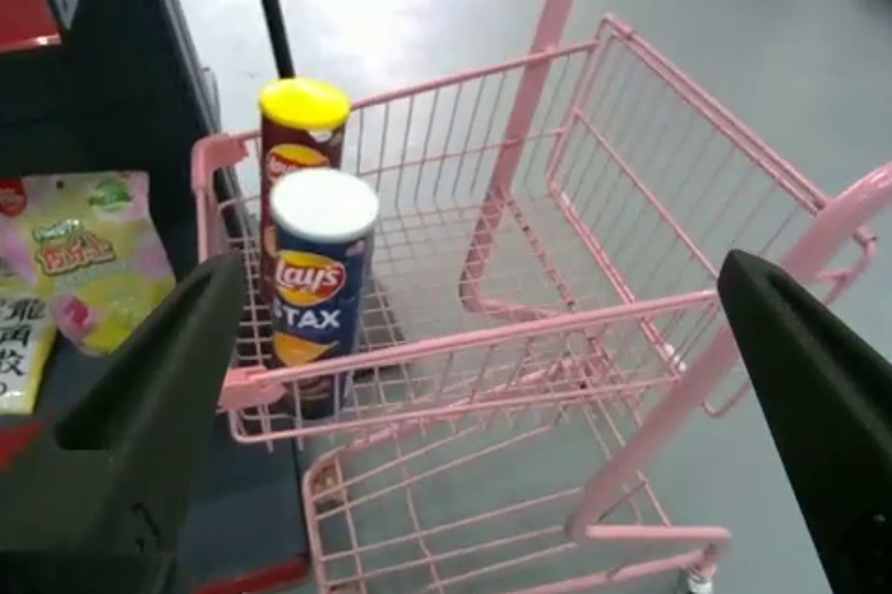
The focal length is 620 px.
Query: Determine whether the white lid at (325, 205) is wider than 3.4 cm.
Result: yes
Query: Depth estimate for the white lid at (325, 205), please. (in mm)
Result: 383 mm
